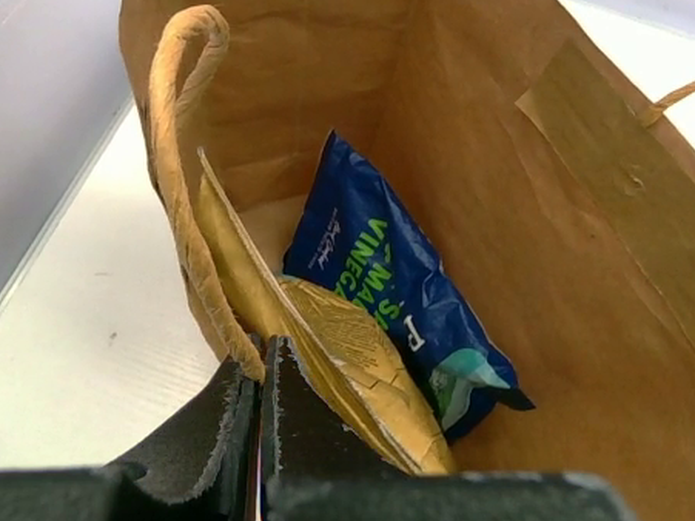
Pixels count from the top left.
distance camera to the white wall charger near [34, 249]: Not in frame
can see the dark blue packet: Yes
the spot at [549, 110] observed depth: 26 cm
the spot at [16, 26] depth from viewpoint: 36 cm
